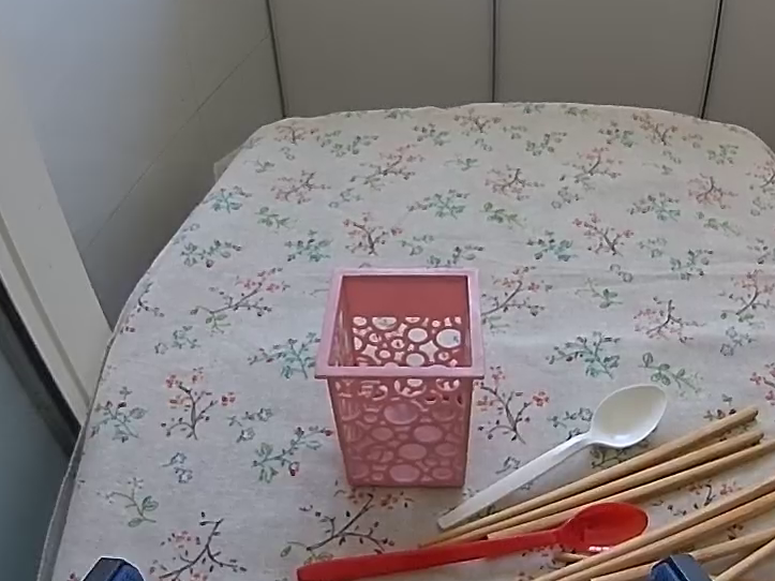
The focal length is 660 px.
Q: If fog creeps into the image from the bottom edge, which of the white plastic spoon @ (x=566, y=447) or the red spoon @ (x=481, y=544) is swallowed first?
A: the red spoon
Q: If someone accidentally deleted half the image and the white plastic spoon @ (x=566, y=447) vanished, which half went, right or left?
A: right
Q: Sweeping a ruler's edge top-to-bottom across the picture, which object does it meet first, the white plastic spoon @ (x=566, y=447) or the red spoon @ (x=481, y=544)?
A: the white plastic spoon
